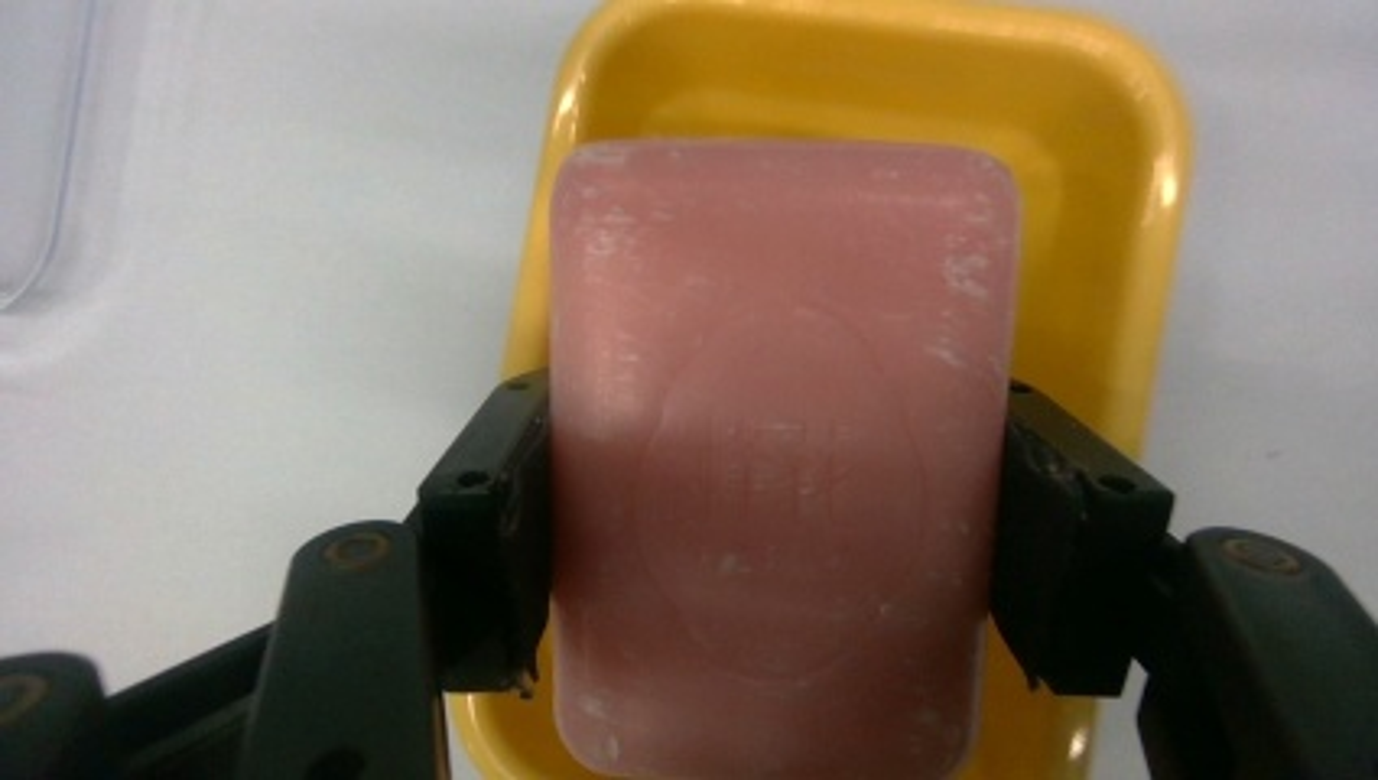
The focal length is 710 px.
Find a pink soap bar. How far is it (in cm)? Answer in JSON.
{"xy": [781, 303], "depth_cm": 6.5}
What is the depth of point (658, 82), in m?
0.116
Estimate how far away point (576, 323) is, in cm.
6.8
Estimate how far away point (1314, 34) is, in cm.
12.9
